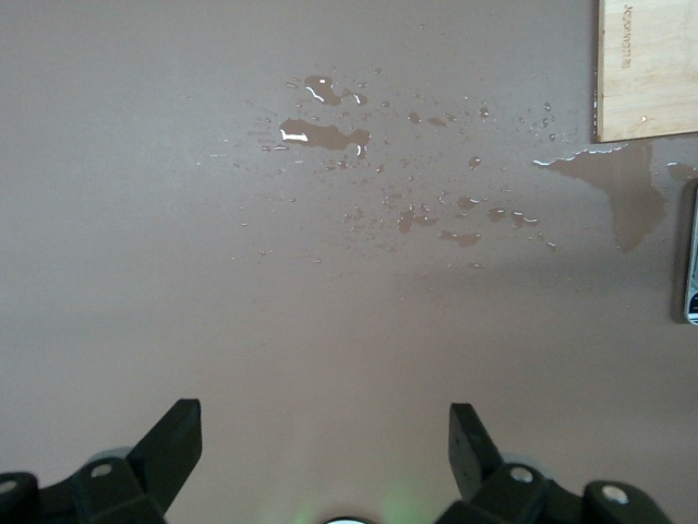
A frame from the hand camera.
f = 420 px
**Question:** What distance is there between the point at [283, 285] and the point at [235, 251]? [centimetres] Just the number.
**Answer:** 8.2

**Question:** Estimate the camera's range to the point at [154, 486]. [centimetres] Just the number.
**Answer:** 11.8

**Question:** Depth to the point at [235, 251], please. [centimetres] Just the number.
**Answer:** 59.1

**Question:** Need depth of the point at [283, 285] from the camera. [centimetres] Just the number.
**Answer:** 60.1

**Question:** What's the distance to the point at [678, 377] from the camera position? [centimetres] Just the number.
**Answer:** 61.9

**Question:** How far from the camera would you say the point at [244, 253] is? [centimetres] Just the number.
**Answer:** 59.1

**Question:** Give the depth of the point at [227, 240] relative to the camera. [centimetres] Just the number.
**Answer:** 58.8

